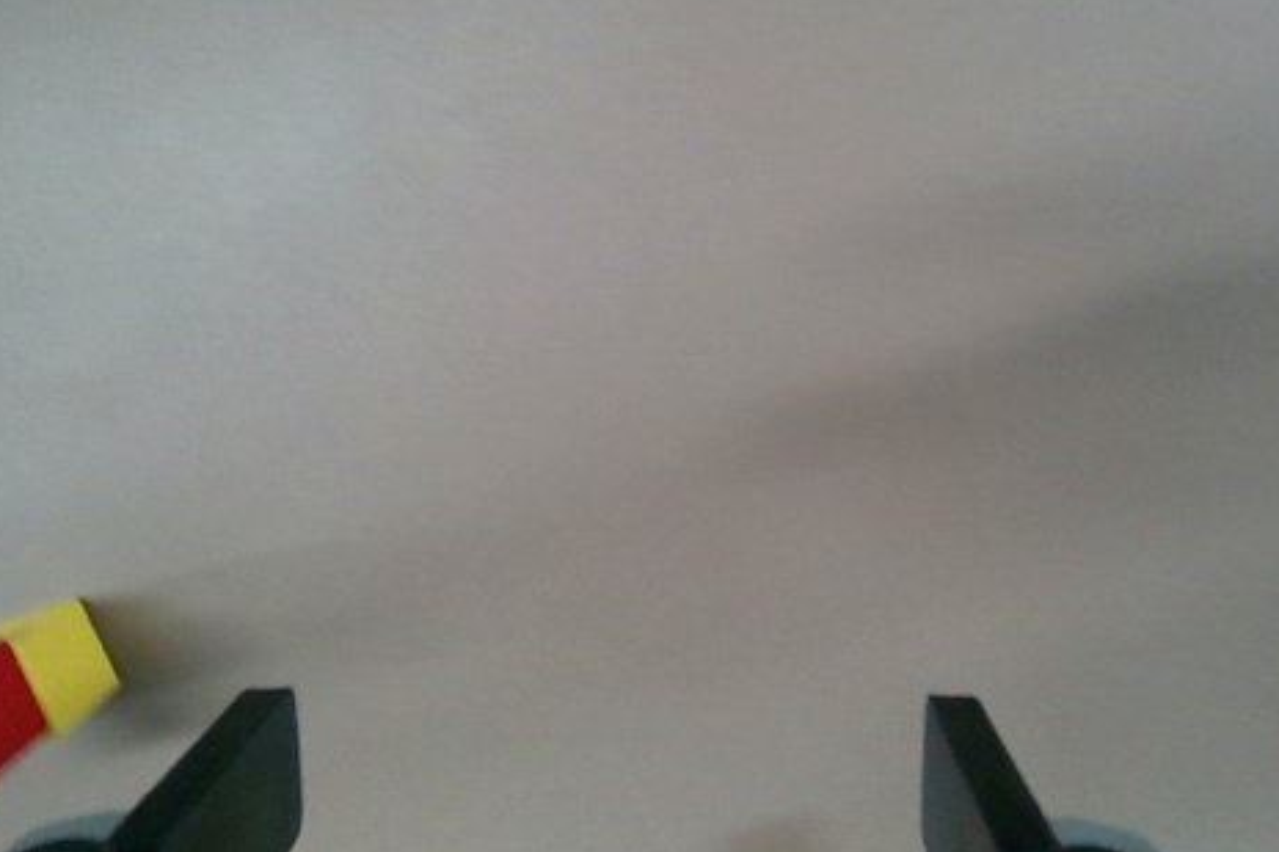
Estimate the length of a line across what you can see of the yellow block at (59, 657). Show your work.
True size ~ 5.7 cm
Edge pixels: (22, 617), (101, 704)
Apparent size = sqrt((101 - 22)**2 + (704 - 617)**2) = 118 px
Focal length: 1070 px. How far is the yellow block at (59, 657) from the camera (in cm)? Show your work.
Distance from the camera = focal length * true size / apparent size = 1070 * 5.7 / 118 = 51.7 cm
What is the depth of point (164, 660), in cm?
52.8
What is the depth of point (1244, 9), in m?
0.461
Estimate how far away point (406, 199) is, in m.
0.483
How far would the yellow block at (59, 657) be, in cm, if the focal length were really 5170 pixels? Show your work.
Distance from the camera = focal length * true size / apparent size = 5170 * 5.7 / 118 = 249.7 cm
